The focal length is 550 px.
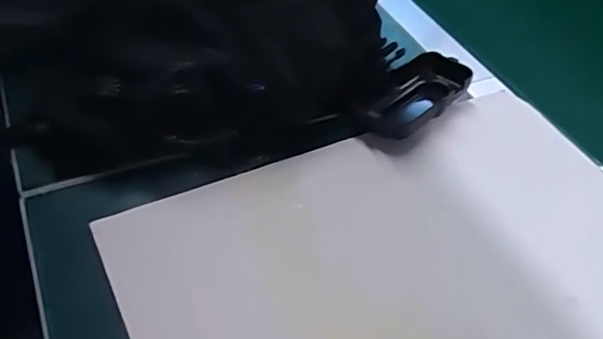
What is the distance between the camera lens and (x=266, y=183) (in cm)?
38.3

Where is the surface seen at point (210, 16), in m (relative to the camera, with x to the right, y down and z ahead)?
(-0.068, -0.117, 0.427)

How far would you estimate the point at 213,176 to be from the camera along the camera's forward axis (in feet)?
1.262

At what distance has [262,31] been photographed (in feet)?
1.352

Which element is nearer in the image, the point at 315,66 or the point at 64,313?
the point at 64,313

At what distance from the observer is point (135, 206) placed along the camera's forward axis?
36.4cm

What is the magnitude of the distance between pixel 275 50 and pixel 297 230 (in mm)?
136

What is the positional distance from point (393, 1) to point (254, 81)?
0.694ft

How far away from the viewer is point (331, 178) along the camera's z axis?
39.4cm

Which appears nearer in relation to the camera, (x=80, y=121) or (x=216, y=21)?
(x=80, y=121)

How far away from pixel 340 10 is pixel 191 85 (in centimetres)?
13.3

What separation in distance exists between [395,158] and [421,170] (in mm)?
22

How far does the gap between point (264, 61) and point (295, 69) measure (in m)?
0.024

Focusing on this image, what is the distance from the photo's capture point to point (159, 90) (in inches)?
15.26

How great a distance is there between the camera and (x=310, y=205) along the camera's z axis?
381mm

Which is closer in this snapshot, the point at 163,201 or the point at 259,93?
the point at 163,201

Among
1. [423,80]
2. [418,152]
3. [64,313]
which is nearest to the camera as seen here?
[64,313]

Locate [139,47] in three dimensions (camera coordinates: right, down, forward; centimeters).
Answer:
(-11.3, -8.7, 40.5)

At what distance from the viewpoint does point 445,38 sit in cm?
56.7

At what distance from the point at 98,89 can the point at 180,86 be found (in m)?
0.052

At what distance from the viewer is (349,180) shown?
0.393 metres

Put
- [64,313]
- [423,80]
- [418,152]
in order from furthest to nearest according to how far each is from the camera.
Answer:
1. [423,80]
2. [418,152]
3. [64,313]

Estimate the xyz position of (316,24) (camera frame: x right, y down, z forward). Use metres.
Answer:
(0.012, -0.111, 0.422)
